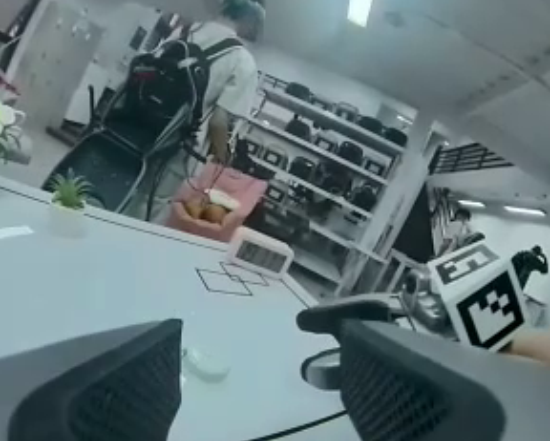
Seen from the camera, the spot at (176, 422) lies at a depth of 21.8cm.
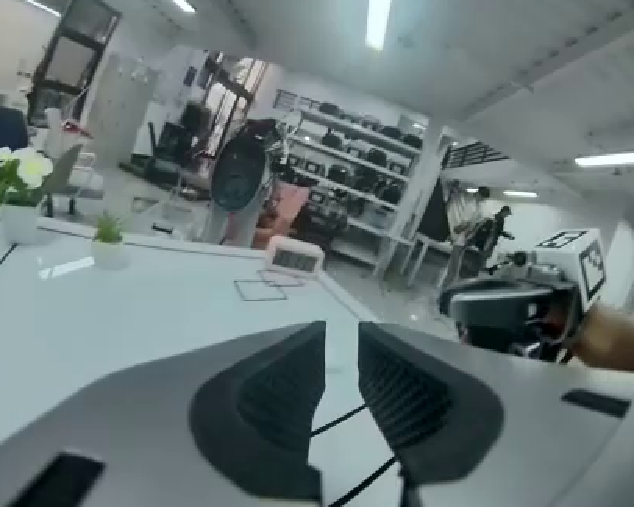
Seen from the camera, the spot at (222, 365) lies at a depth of 7.8cm.
